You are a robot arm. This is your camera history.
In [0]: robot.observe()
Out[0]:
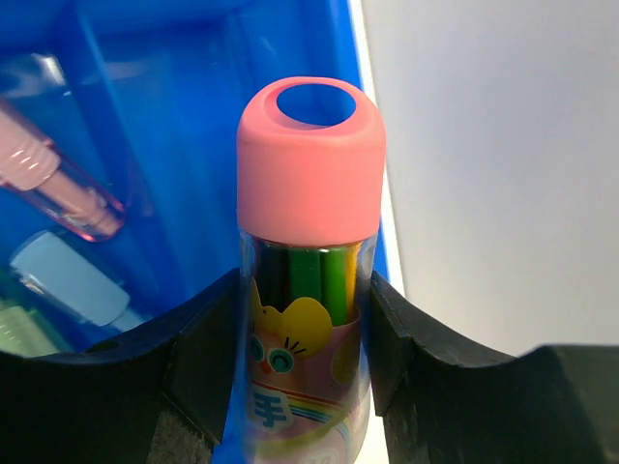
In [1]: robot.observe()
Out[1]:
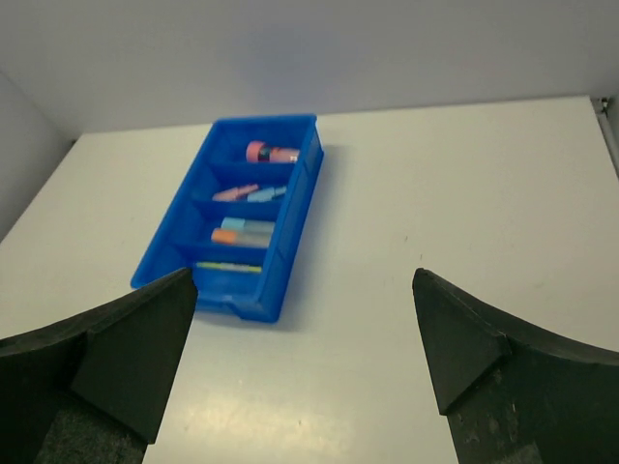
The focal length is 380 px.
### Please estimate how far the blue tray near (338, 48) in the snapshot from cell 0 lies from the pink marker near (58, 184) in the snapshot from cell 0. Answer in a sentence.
The segment joining the blue tray near (338, 48) in the snapshot from cell 0 and the pink marker near (58, 184) in the snapshot from cell 0 has a length of 12.8 cm.

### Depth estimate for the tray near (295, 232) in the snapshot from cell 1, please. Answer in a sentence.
The range from the camera to the tray near (295, 232) in the snapshot from cell 1 is 56.3 cm.

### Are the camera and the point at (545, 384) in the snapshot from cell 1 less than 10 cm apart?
Yes

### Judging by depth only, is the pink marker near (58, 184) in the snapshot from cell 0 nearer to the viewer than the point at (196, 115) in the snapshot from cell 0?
Yes

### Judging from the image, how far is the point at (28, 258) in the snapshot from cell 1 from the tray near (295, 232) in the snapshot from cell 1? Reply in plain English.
Straight-line distance, the point at (28, 258) in the snapshot from cell 1 to the tray near (295, 232) in the snapshot from cell 1: 53.0 cm.

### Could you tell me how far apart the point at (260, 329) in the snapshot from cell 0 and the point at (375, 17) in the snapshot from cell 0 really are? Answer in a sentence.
The Euclidean distance from the point at (260, 329) in the snapshot from cell 0 to the point at (375, 17) in the snapshot from cell 0 measures 24.1 cm.

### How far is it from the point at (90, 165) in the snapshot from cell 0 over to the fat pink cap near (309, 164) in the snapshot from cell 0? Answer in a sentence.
The distance from the point at (90, 165) in the snapshot from cell 0 to the fat pink cap near (309, 164) in the snapshot from cell 0 is 12.7 cm.

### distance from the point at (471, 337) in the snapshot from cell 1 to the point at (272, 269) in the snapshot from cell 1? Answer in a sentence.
The direct distance between the point at (471, 337) in the snapshot from cell 1 and the point at (272, 269) in the snapshot from cell 1 works out to 40.8 cm.

